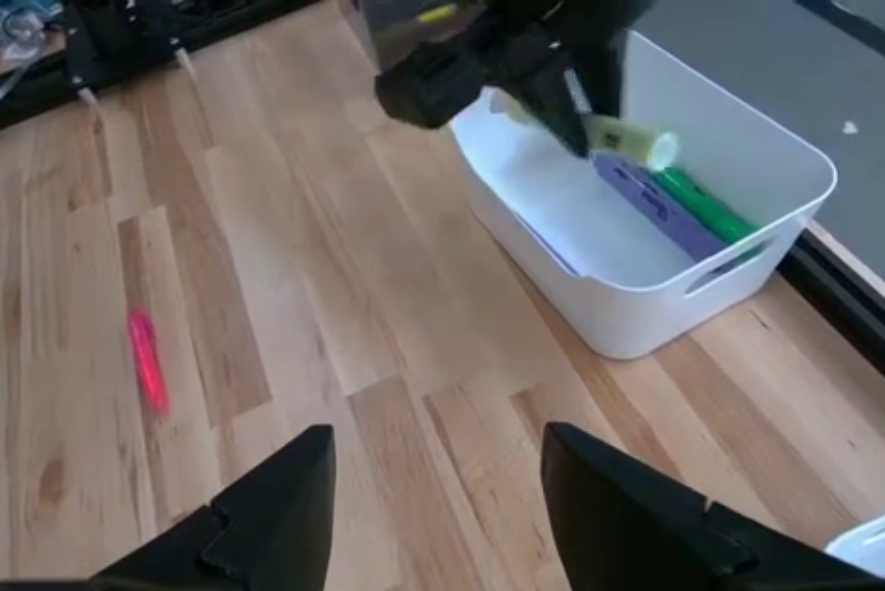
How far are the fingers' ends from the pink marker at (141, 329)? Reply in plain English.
The pink marker at (141, 329) lies roughly 385 mm from the fingertips.
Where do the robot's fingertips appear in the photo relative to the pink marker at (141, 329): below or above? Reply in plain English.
In the photo, the robot's fingertips are below the pink marker at (141, 329).
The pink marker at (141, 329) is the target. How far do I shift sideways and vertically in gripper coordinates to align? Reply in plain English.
To center the pink marker at (141, 329) on the tool axis, the gripper moves 190 mm to the left and 93 mm down.
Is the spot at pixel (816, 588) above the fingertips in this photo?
No.
